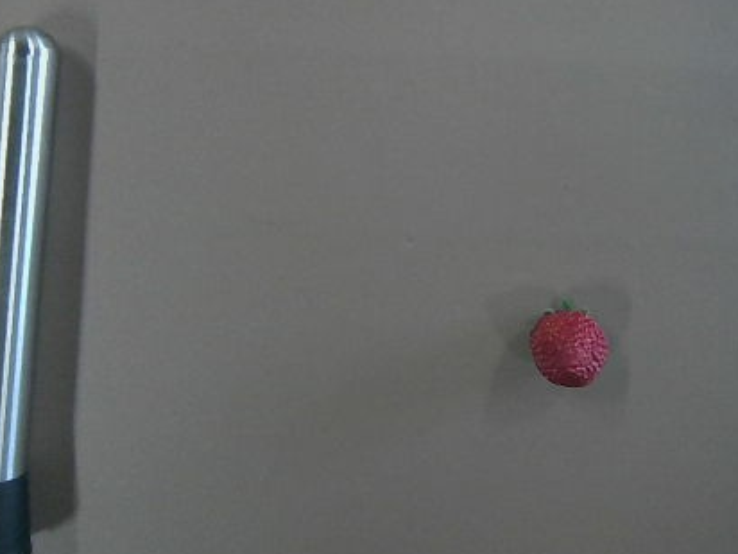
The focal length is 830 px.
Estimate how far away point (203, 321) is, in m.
0.341
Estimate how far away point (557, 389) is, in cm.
35.3
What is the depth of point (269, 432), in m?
0.345
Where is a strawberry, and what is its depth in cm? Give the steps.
Position in the image: (568, 343)
Opposite edges: (537, 322), (598, 372)
Size in the image = √((598 - 537)² + (372 - 322)²) = 79 px
True size ≈ 3.0 cm
Depth = focal length · true size / size in the image = 830 · 3.0 / 79 = 31.5 cm
